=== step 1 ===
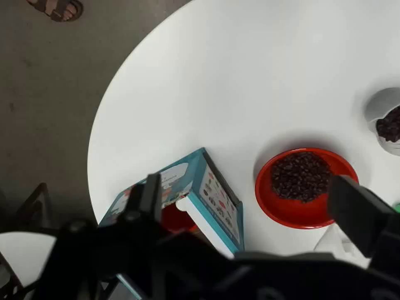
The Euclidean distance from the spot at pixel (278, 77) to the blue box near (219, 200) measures 226 mm.
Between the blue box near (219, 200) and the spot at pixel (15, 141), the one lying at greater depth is the spot at pixel (15, 141).
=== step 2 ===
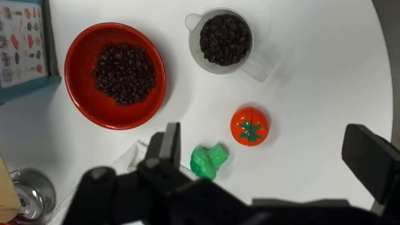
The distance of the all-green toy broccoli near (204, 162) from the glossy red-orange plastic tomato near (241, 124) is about 86 mm.
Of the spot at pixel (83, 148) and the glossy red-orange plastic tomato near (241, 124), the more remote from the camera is the spot at pixel (83, 148).
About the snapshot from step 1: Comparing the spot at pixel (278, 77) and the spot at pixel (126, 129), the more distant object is the spot at pixel (126, 129).
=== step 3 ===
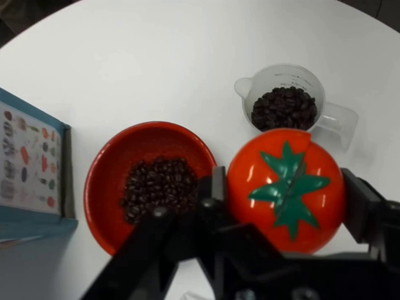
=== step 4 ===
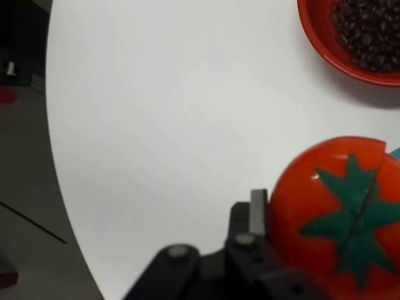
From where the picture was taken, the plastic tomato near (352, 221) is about 135 mm away.
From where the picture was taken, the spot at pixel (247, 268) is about 109 mm away.
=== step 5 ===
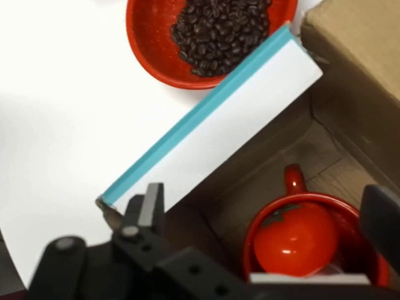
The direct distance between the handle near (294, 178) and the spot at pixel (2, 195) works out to 370 mm.
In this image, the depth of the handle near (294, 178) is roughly 264 mm.
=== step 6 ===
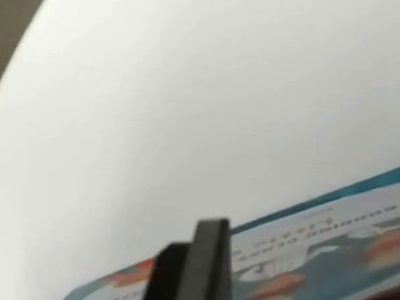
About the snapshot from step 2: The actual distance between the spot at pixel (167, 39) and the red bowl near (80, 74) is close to 152 mm.
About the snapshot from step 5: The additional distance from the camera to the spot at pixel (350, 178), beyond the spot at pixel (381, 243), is 168 mm.
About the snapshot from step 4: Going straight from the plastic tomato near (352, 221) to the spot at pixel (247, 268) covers 47 mm.
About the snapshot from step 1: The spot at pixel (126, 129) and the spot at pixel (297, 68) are 331 mm apart.
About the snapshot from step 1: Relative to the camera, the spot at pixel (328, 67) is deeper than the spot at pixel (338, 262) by 392 mm.
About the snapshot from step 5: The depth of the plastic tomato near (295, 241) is 229 mm.
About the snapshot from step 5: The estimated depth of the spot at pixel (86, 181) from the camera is 407 mm.
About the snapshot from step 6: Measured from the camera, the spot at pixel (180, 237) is 402 mm away.
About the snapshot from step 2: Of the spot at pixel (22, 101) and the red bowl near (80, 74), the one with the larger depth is the spot at pixel (22, 101).
